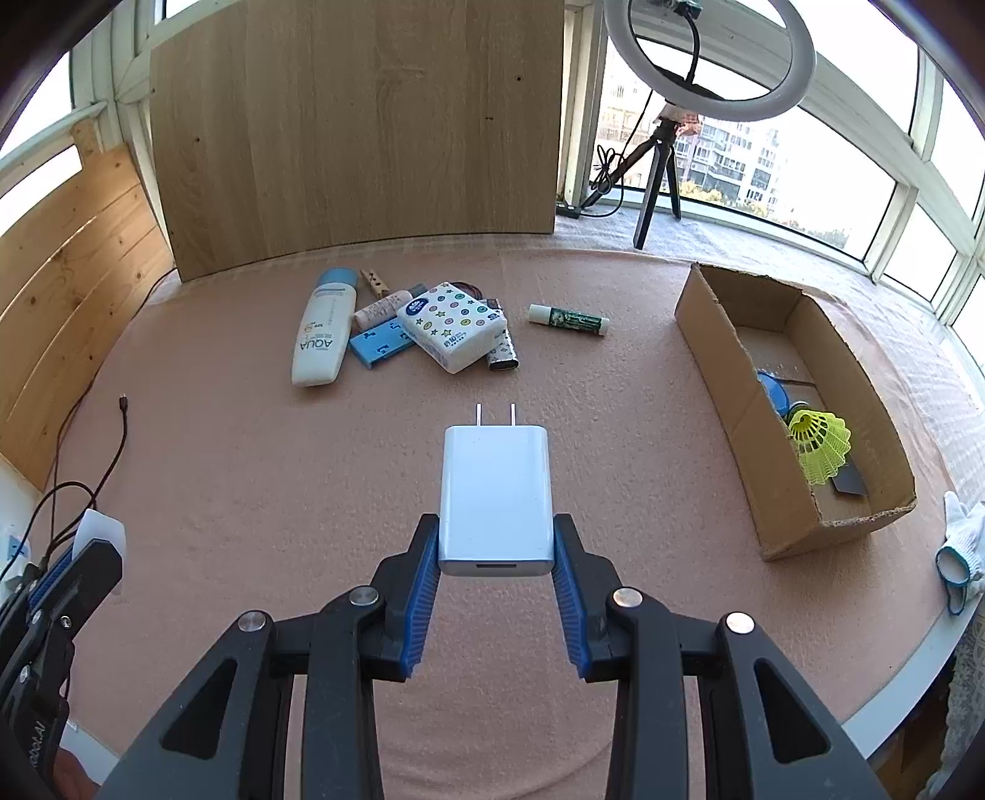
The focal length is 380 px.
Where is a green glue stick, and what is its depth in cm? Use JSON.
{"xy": [567, 320], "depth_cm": 31.1}
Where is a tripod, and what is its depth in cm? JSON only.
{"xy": [667, 132], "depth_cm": 36.6}
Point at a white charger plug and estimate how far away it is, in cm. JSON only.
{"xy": [494, 499], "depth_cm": 11.1}
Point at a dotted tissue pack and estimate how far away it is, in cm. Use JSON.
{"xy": [452, 325], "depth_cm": 26.6}
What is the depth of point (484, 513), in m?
0.109
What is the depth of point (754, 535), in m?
0.209
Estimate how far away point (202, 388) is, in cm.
27.5
